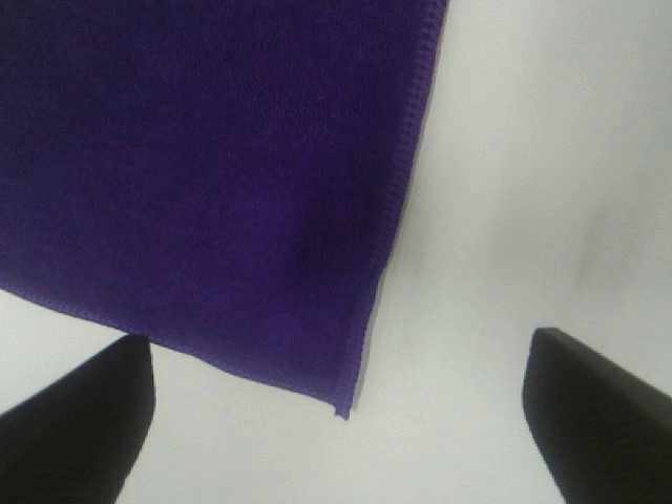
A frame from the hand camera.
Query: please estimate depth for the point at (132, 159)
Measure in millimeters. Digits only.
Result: 182
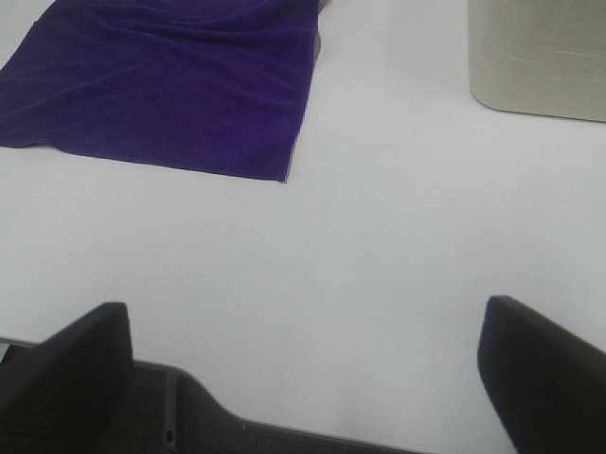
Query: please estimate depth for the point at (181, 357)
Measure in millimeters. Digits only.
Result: 336
